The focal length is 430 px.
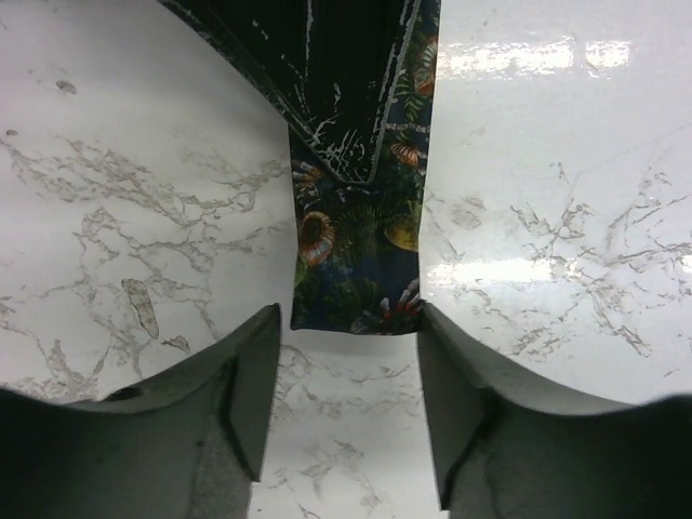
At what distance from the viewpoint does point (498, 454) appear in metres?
0.070

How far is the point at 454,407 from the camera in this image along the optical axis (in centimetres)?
9.8

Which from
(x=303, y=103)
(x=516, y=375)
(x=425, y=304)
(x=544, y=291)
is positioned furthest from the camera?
(x=544, y=291)

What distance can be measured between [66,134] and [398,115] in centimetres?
12.4

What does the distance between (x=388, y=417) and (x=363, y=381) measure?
2.0 cm

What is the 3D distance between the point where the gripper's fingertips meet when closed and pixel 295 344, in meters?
0.037

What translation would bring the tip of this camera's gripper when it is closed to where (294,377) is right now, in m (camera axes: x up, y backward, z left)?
(-0.030, -0.029, 0.023)

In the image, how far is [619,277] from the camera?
169 mm

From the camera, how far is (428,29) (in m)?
0.142

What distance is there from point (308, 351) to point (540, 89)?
0.134m

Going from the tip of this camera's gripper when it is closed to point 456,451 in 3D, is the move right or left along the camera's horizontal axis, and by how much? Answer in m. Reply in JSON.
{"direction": "right", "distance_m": 0.025}

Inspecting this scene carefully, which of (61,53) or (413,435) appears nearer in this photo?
(61,53)

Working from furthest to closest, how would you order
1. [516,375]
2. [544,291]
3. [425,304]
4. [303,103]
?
1. [544,291]
2. [425,304]
3. [303,103]
4. [516,375]

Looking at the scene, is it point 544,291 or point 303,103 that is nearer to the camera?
point 303,103

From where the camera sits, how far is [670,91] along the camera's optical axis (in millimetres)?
154

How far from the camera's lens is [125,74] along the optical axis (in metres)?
0.153

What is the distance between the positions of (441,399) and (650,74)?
141 millimetres

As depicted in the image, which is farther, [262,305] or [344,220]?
[262,305]

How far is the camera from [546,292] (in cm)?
17.0

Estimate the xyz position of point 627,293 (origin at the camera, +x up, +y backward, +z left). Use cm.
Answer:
(-1.3, -17.0, -11.1)

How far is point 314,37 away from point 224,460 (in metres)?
0.102

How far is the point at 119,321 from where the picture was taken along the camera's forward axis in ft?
0.568

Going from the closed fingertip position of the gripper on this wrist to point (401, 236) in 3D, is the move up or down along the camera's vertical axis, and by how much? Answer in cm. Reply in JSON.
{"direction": "up", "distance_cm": 2.7}

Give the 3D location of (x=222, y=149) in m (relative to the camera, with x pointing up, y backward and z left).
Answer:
(0.042, -0.159, 0.049)

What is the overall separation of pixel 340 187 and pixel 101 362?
0.127m

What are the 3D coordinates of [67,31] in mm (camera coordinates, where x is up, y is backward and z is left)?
(82, -150, 102)

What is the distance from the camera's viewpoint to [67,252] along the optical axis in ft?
0.548
